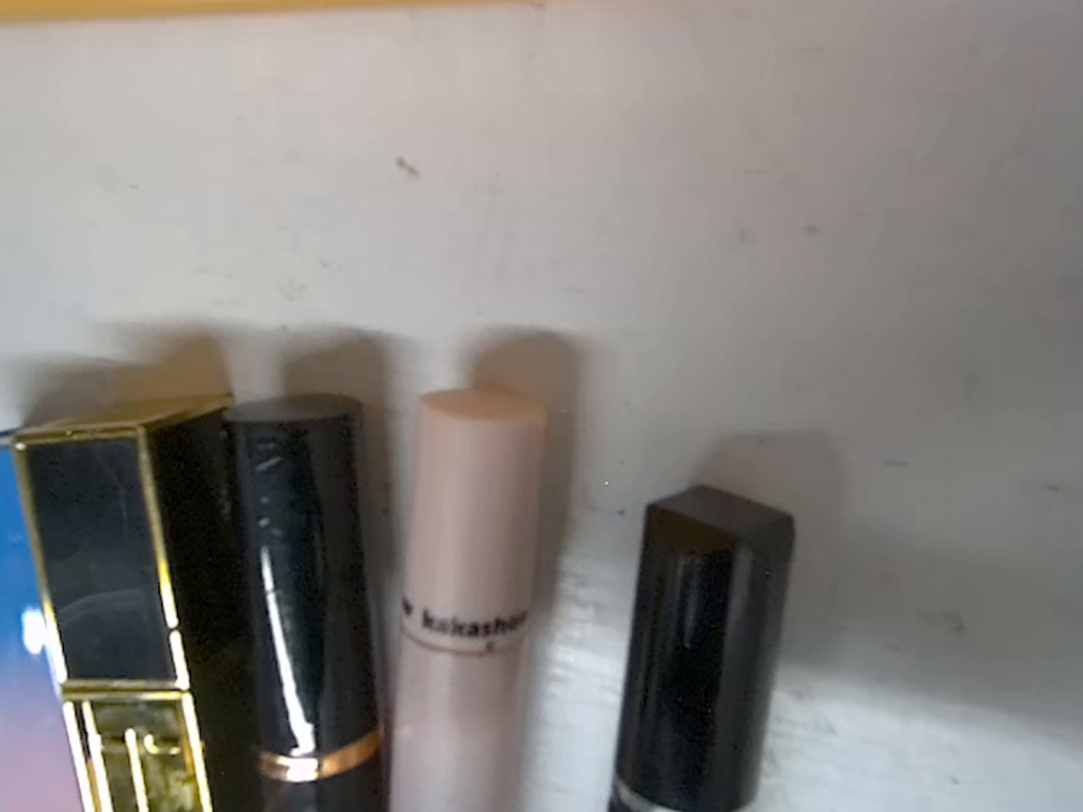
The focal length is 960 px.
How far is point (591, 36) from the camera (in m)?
0.131
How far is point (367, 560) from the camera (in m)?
0.155
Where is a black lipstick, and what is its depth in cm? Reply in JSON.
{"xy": [688, 777], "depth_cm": 12.7}
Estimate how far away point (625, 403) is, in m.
0.140
